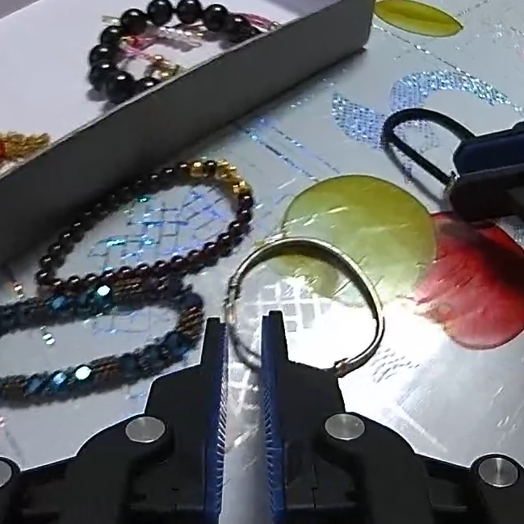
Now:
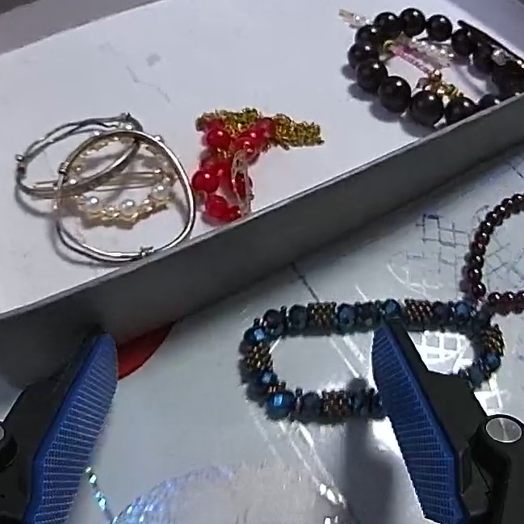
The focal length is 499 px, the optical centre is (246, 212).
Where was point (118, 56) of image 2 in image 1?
out of view
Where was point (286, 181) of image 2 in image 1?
hidden
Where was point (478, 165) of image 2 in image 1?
[202, 138]
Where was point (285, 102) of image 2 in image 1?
[25, 121]
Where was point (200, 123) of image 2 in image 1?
out of view
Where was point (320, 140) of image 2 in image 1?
hidden
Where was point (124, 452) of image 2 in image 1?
out of view
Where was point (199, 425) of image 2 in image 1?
out of view
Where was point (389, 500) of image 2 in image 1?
hidden
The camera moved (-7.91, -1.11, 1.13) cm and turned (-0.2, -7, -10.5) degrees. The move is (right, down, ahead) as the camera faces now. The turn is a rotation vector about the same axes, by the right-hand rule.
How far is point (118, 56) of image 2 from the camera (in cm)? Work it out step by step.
In image 1: out of view, so can't triangulate
Depth ≈ 22.6 cm
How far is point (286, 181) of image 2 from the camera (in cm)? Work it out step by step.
In image 1: hidden, so can't triangulate
Depth ≈ 17.4 cm
